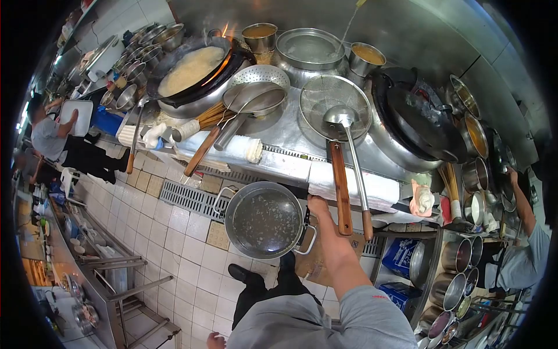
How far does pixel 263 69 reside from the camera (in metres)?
0.665

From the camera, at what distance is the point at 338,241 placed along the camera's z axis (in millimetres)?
423

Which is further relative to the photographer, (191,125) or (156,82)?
(156,82)

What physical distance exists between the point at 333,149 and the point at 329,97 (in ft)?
0.868

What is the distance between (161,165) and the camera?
1414 mm

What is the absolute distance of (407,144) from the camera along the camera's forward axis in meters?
0.569

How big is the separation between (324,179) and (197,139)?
43.5 centimetres

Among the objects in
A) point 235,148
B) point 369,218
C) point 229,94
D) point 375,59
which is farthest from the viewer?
point 375,59

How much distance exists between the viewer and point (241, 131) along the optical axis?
703mm

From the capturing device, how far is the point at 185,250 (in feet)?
4.117

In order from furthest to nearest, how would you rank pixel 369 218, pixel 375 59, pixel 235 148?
pixel 375 59, pixel 235 148, pixel 369 218

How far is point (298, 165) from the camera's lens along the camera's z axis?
59.2 centimetres

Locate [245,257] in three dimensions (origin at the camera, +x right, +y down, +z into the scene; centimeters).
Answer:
(-29.8, 56.1, 126.0)

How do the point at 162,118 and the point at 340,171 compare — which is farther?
the point at 162,118

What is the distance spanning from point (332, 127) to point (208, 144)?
0.447 meters

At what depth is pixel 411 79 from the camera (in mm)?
589

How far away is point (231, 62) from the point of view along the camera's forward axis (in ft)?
2.051

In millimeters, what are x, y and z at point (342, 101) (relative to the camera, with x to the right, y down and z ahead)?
(242, -345, 663)

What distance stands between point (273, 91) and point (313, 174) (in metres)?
0.343

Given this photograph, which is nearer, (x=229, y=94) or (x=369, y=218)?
(x=369, y=218)

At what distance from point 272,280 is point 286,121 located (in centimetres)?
108.4

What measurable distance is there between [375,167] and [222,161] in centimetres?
57.4

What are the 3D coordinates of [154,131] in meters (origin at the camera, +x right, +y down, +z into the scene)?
(-0.513, -0.208, 0.543)
